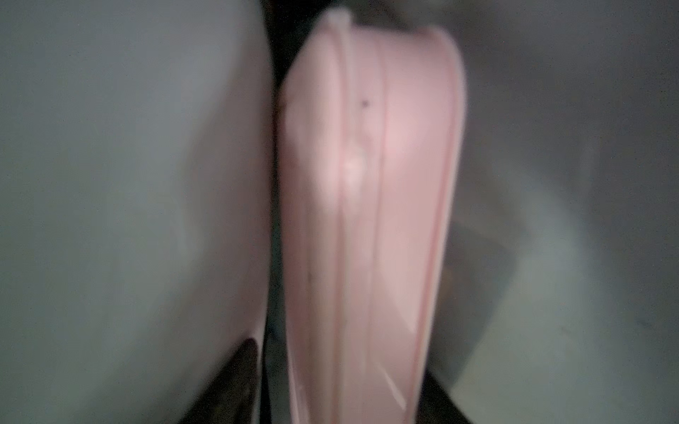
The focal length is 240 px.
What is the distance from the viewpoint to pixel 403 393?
7.0 cm

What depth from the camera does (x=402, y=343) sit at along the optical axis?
0.057m

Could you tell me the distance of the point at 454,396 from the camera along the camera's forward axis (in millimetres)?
94

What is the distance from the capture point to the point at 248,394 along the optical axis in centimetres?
8.2

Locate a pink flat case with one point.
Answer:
(366, 183)

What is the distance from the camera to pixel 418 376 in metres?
0.071
